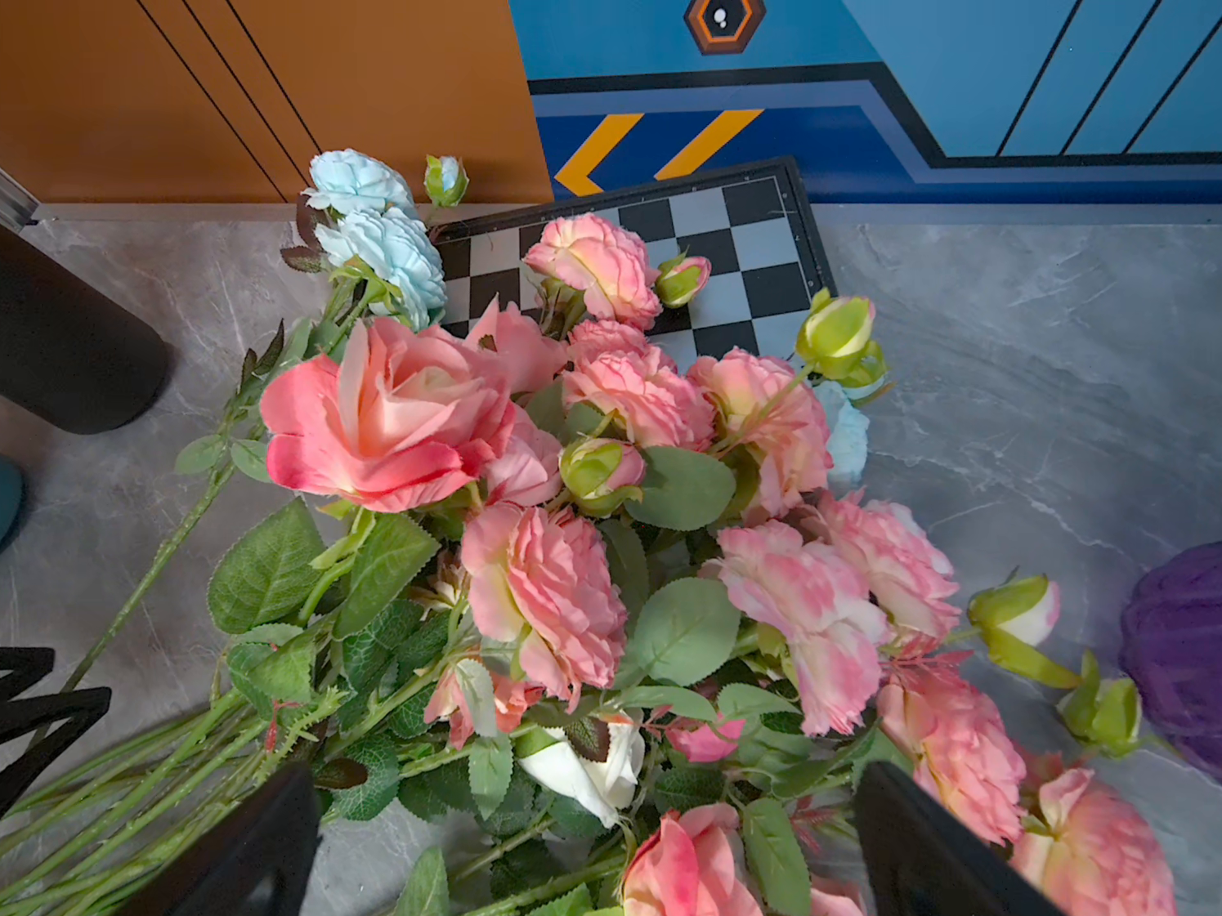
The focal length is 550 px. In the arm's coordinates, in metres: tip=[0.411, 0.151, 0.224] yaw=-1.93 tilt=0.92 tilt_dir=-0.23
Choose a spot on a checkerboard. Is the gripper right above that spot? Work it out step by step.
Checkerboard: at (736, 216)
Where the gripper would land: (653, 770)
Gap right in the picture ≈ 0.070 m
Gap up in the picture ≈ 0.307 m
Picture right, in the arm's axes = (cos(yaw), sin(yaw)) = (cos(-1.93), sin(-1.93)) = (-0.352, -0.936)
Picture up, in the arm's axes = (-sin(yaw), cos(yaw)) = (0.936, -0.352)
Move = gap right · picture right + gap up · picture up = 0.070 · (-0.352, -0.936) + 0.307 · (0.936, -0.352) = (0.263, -0.174) m
New position = tip + move = (0.411, 0.151) + (0.263, -0.174) = (0.674, -0.023) m
Distance to move = √(0.263² + (-0.174)²) = 0.315 m
Lined up (within 0.02 m)? 0.315 ≥ 0.02, so no
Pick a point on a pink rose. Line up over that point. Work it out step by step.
Pink rose: at (392, 423)
Where the gripper would land: (653, 770)
Gap right in the picture ≈ -0.059 m
Gap up in the picture ≈ 0.084 m
Picture right, in the arm's axes = (cos(yaw), sin(yaw)) = (cos(-1.93), sin(-1.93)) = (-0.352, -0.936)
Picture up, in the arm's axes = (-sin(yaw), cos(yaw)) = (0.936, -0.352)
Move = gap right · picture right + gap up · picture up = -0.059 · (-0.352, -0.936) + 0.084 · (0.936, -0.352) = (0.099, 0.026) m
New position = tip + move = (0.411, 0.151) + (0.099, 0.026) = (0.510, 0.177) m
Distance to move = √(0.099² + 0.026²) = 0.102 m
Already lined up (within 0.02 m)? 0.102 ≥ 0.02, so no
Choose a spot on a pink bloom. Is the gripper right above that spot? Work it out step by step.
Pink bloom: at (795, 583)
Where the gripper would land: (653, 770)
Gap right in the picture ≈ 0.056 m
Gap up in the picture ≈ 0.055 m
Picture right, in the arm's axes = (cos(yaw), sin(yaw)) = (cos(-1.93), sin(-1.93)) = (-0.352, -0.936)
Picture up, in the arm's axes = (-sin(yaw), cos(yaw)) = (0.936, -0.352)
Move = gap right · picture right + gap up · picture up = 0.056 · (-0.352, -0.936) + 0.055 · (0.936, -0.352) = (0.032, -0.072) m
New position = tip + move = (0.411, 0.151) + (0.032, -0.072) = (0.443, 0.079) m
Distance to move = √(0.032² + (-0.072)²) = 0.079 m
Lined up (within 0.02 m)? 0.079 ≥ 0.02, so no
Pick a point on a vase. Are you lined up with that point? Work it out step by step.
Vase: at (1220, 614)
Where the gripper would land: (653, 770)
Gap right in the picture ≈ 0.231 m
Gap up in the picture ≈ 0.055 m
Picture right, in the arm's axes = (cos(yaw), sin(yaw)) = (cos(-1.93), sin(-1.93)) = (-0.352, -0.936)
Picture up, in the arm's axes = (-sin(yaw), cos(yaw)) = (0.936, -0.352)
Move = gap right · picture right + gap up · picture up = 0.231 · (-0.352, -0.936) + 0.055 · (0.936, -0.352) = (-0.030, -0.236) m
New position = tip + move = (0.411, 0.151) + (-0.030, -0.236) = (0.381, -0.085) m
Distance to move = √((-0.030)² + (-0.236)²) = 0.238 m
Lined up (within 0.02 m)? 0.238 ≥ 0.02, so no
